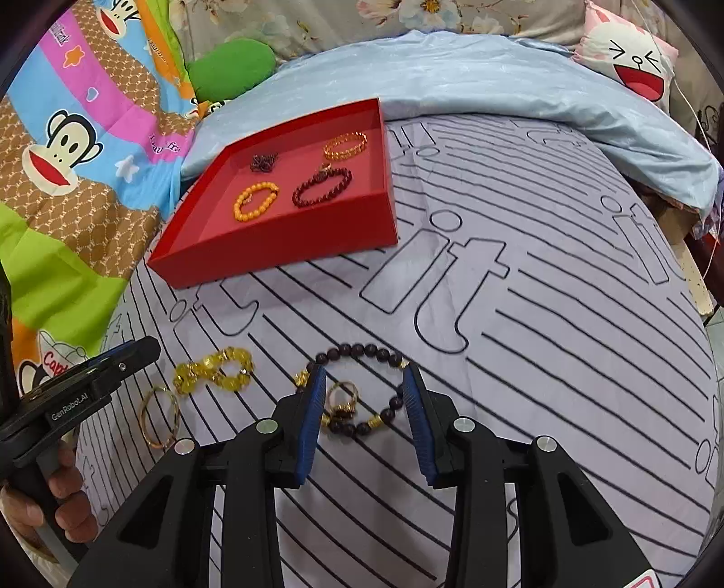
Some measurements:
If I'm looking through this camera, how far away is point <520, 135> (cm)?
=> 26.2 cm
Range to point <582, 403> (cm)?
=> 11.6 cm
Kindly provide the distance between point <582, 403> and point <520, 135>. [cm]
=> 31.3 cm
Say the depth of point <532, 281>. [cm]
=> 16.4 cm
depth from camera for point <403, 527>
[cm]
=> 11.2 cm
